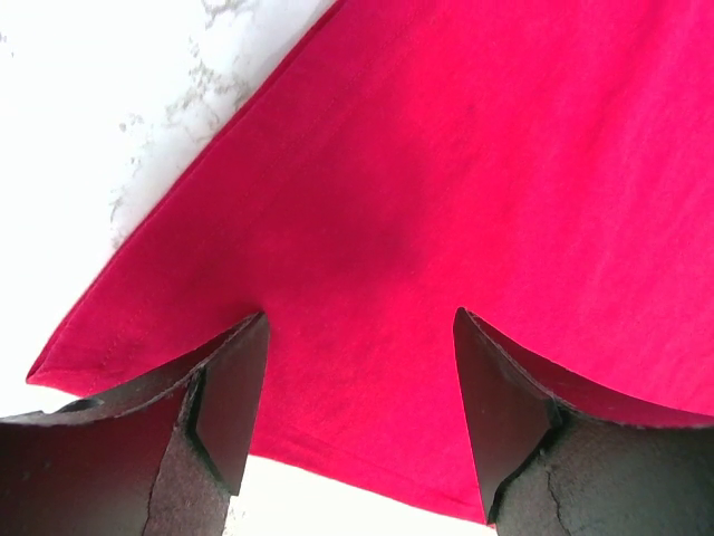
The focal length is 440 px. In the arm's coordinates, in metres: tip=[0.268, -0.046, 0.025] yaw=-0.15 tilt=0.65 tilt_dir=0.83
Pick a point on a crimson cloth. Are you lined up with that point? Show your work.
Crimson cloth: pixel (499, 159)
Where the gripper would land if lowered vertically: (341, 305)
Offset right in the image ≈ 0.064 m
Offset up in the image ≈ 0.051 m
Image right, in the arm's axes = (cos(yaw), sin(yaw)) = (cos(-0.15), sin(-0.15)) = (0.989, -0.149)
Image up, in the arm's axes = (-sin(yaw), cos(yaw)) = (0.149, 0.989)
Move = offset right · image right + offset up · image up = 0.064 · (0.989, -0.149) + 0.051 · (0.149, 0.989) = (0.071, 0.041) m
Goal = tip + move = (0.268, -0.046) + (0.071, 0.041) = (0.339, -0.005) m
Length of the move = √(0.071² + 0.041²) = 0.082 m
Lined up (within 0.02 m)? 0.082 ≥ 0.02, so no
